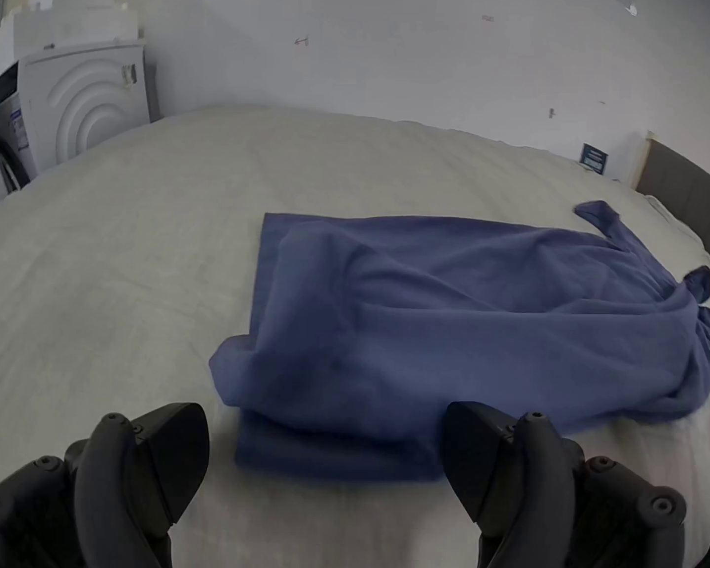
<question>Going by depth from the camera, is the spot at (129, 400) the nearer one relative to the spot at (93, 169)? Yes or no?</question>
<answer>yes</answer>
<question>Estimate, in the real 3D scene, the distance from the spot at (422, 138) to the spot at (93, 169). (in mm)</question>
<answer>approximately 673 millimeters</answer>
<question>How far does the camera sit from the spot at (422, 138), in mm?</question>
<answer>approximately 578 millimeters</answer>
